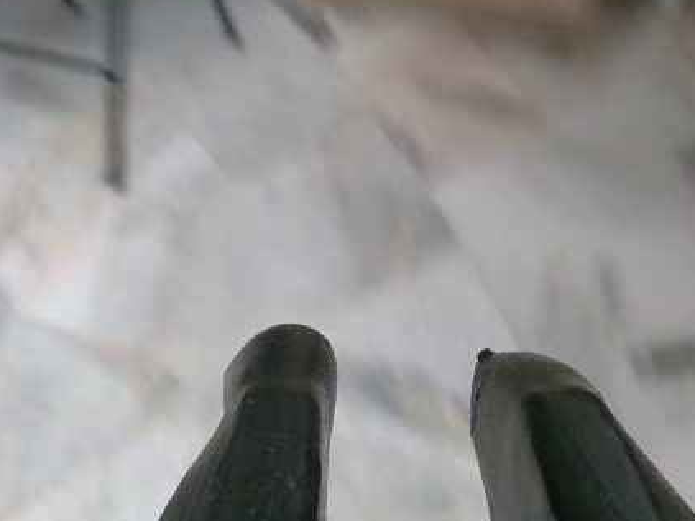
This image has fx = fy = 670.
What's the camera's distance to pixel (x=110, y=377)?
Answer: about 93.0 centimetres
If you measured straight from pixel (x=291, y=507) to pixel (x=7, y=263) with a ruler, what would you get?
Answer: about 114.5 centimetres
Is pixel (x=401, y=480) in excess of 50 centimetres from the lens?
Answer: yes
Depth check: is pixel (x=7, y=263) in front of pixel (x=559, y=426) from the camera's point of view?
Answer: no
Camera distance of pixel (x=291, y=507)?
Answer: about 6.1 centimetres
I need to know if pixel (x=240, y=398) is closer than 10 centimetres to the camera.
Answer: yes
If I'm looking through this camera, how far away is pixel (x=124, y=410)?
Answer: about 89.9 centimetres
